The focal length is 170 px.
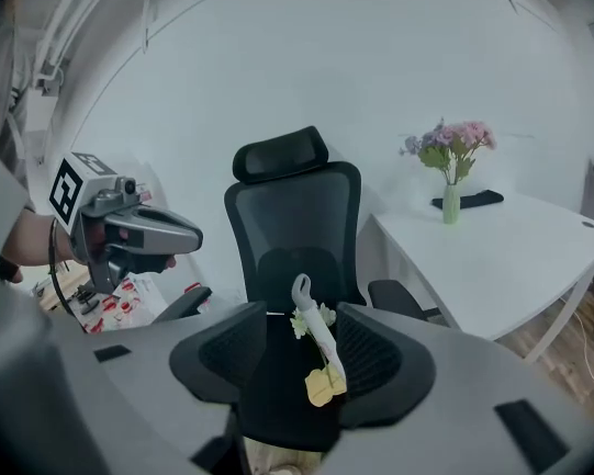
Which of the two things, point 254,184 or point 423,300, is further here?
point 423,300

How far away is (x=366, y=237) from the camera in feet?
2.315

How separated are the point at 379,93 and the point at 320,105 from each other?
24.1cm

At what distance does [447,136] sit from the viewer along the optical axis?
0.310 metres

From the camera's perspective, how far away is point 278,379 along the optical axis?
419 mm

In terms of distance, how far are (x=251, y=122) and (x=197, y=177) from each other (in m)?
0.383

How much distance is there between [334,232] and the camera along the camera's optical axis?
21.95 inches

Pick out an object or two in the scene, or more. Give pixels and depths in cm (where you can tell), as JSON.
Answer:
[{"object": "chair", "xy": [290, 211], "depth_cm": 58.7}, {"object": "broom", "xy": [314, 319]}]

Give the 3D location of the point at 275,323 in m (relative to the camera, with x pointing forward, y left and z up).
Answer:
(0.645, 0.091, -0.352)

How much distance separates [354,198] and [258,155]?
1.254 feet

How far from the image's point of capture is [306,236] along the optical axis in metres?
0.583

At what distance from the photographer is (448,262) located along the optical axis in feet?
0.912

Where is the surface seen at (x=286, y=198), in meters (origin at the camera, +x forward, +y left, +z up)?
(0.582, 0.040, 0.141)

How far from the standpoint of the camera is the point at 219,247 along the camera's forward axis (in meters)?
0.859

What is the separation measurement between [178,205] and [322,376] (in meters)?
1.015

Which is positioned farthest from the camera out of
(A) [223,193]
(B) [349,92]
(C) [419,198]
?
(A) [223,193]

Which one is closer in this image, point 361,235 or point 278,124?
point 278,124

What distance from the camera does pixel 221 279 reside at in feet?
3.102
